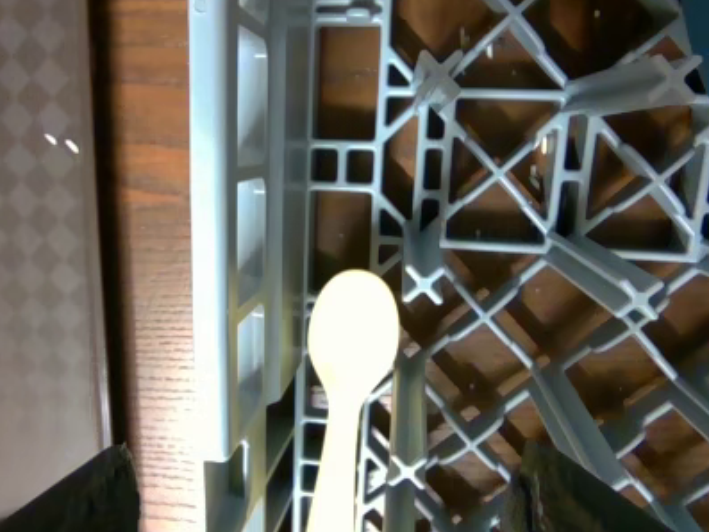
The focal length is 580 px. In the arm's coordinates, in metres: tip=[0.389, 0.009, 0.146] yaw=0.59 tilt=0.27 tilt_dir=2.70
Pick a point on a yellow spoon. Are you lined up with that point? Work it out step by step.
Yellow spoon: at (354, 327)
Where the gripper would land: (363, 318)
Gap right in the image ≈ -0.004 m
Gap up in the image ≈ -0.004 m
Image right, in the arm's axes = (cos(yaw), sin(yaw)) = (cos(0.59), sin(0.59)) = (0.831, 0.556)
Image up, in the arm's axes = (-sin(yaw), cos(yaw)) = (-0.556, 0.831)
Move = gap right × image right + gap up × image up = -0.004 × (0.831, 0.556) + (-0.004) × (-0.556, 0.831) = (-0.001, -0.006) m
New position = tip + move = (0.389, 0.009) + (-0.001, -0.006) = (0.388, 0.003) m
Length of the move = √((-0.001)² + (-0.006)²) = 0.006 m
Lined up (within 0.02 m)? 0.006 < 0.02, so yes
